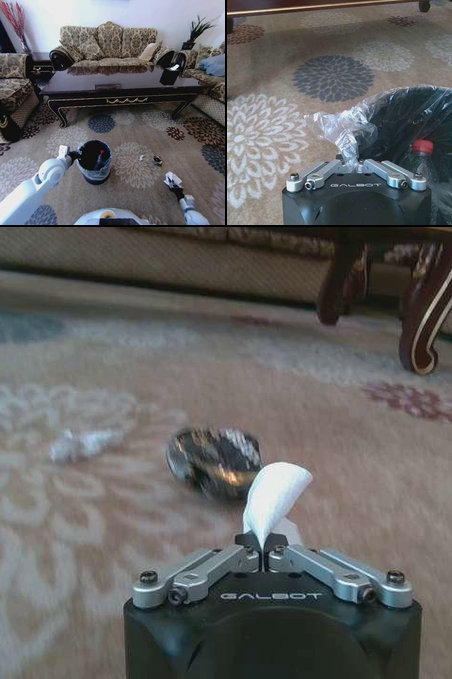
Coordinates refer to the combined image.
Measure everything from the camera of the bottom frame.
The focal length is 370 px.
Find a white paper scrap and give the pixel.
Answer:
(276, 494)

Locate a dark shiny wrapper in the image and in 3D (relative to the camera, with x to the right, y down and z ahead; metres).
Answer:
(211,458), at (-0.013, 0.005, 0.333)

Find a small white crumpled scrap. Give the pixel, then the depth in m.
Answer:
(85, 444), 0.387 m

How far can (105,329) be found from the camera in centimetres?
93.2

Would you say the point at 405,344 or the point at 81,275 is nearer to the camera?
the point at 405,344

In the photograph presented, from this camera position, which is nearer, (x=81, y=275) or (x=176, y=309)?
(x=176, y=309)

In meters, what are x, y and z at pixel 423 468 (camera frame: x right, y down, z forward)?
(0.246, 0.019, 0.446)

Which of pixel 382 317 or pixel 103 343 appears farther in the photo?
pixel 382 317

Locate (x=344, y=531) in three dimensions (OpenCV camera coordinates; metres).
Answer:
(0.104, 0.069, 0.319)

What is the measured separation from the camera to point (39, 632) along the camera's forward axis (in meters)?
0.210

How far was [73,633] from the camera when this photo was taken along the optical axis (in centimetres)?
21.1

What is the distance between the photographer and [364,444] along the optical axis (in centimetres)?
49.0

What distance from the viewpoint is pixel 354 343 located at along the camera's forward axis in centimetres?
120.4

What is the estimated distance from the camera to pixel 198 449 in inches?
13.36

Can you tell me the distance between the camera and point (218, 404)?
0.559 metres

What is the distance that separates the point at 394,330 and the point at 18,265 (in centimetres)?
173.2

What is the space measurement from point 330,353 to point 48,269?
1.463 metres

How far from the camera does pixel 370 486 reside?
15.50 inches

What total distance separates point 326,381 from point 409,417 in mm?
193

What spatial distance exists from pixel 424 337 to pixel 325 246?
3.634ft
